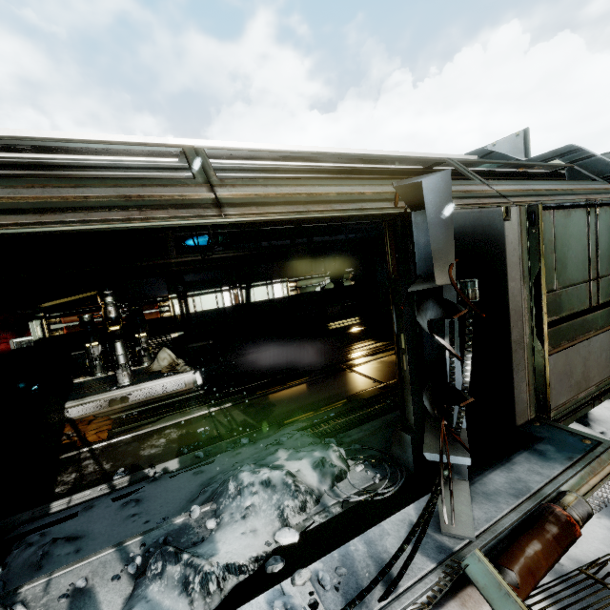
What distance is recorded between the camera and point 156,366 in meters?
8.82

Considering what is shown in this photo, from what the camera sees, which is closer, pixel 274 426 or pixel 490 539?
pixel 490 539

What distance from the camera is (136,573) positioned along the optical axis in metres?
2.52

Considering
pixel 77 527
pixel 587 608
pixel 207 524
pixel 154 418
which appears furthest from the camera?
pixel 154 418

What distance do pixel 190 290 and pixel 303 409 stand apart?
584cm

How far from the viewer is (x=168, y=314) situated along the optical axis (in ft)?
31.6

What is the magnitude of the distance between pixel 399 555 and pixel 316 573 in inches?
26.1

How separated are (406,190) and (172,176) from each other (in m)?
3.01

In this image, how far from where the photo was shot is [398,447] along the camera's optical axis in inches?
135

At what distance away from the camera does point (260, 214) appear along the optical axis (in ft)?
7.91

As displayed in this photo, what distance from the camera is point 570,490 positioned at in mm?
2822

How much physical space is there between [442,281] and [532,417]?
3145mm

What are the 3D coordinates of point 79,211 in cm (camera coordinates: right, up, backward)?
(-146, 61, -198)

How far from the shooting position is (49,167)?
299 cm

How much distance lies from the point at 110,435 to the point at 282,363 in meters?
4.41

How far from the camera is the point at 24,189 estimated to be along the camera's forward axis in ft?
6.58

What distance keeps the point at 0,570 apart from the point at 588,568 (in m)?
5.43

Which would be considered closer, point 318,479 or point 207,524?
point 207,524

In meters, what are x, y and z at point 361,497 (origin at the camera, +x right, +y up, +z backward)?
(0.55, -1.86, -2.95)

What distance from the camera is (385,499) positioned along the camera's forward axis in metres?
2.94

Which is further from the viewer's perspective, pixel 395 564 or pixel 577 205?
pixel 577 205

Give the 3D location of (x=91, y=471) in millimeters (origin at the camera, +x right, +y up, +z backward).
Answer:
(-3437, -2671, -4898)

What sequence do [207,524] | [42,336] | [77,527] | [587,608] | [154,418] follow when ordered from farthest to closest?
1. [42,336]
2. [154,418]
3. [77,527]
4. [207,524]
5. [587,608]
